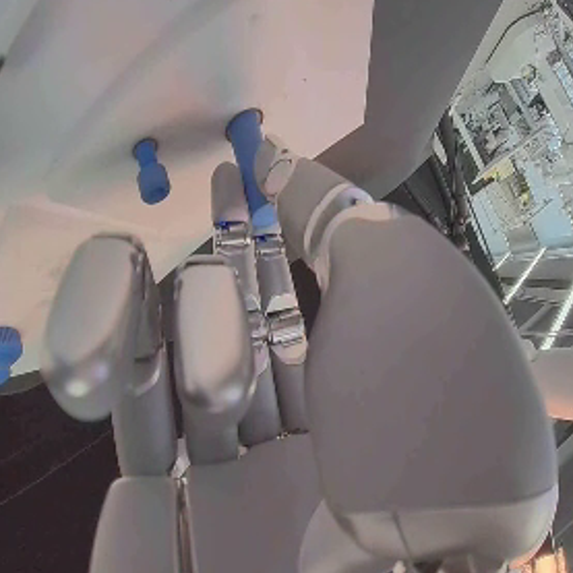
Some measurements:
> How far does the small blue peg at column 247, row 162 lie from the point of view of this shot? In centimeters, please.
13.2
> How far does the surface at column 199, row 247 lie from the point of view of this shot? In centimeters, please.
24.7
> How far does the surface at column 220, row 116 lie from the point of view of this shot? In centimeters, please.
12.5
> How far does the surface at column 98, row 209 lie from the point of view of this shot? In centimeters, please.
12.4
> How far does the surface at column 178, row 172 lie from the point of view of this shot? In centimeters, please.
14.1
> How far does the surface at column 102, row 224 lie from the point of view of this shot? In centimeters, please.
13.4
